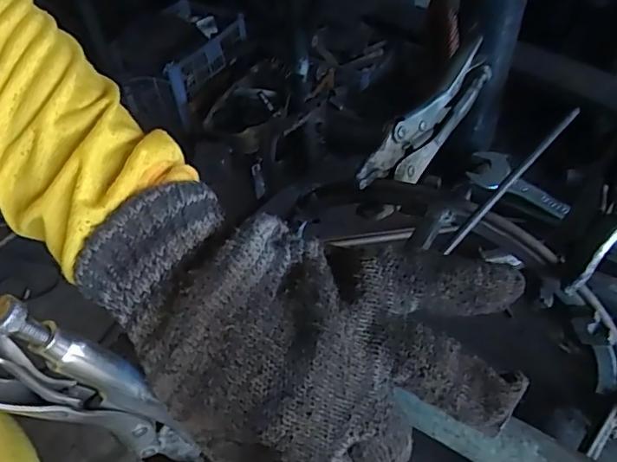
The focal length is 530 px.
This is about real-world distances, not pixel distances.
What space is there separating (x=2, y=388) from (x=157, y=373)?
5.9 centimetres

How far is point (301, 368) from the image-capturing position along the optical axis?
0.204 meters

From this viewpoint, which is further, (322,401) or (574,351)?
(574,351)

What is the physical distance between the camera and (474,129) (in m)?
0.482

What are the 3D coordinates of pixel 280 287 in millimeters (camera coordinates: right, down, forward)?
(-12, 24, 228)

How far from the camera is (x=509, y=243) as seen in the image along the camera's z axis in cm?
28.6

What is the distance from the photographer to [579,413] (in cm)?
32.9

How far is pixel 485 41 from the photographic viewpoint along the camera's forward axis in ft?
1.276

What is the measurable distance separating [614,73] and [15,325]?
0.532m

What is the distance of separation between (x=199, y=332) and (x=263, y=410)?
0.128 feet

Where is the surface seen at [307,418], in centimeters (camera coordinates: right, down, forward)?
(0.0, 7.2, 20.2)

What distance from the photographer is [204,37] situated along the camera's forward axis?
1.997 m

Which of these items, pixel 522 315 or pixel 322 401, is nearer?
pixel 322 401

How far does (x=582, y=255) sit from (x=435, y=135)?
5.02 inches

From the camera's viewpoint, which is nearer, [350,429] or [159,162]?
[350,429]

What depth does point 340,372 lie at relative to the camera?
210 mm

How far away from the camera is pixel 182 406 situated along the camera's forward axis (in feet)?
0.721

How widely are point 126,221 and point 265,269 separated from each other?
0.061 metres

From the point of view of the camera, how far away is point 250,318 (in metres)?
0.210

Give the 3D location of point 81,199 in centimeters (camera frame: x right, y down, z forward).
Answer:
(-9.3, -1.3, 21.8)

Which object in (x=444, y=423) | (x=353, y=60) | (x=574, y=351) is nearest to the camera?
(x=444, y=423)

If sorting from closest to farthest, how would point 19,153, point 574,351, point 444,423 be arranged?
point 19,153 → point 444,423 → point 574,351

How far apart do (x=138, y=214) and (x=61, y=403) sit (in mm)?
83
